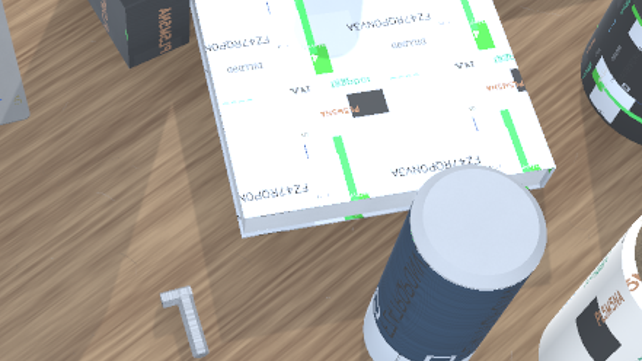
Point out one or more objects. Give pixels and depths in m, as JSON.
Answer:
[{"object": "hex key", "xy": [188, 318], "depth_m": 0.540}, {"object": "book", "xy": [344, 28], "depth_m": 0.607}]

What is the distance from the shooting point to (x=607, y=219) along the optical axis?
59.9 cm

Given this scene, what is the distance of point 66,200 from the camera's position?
1.865 feet

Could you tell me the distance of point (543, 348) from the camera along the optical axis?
0.546 m

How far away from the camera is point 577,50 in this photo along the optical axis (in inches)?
25.45

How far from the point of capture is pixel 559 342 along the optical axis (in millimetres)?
523

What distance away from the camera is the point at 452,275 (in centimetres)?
43.0
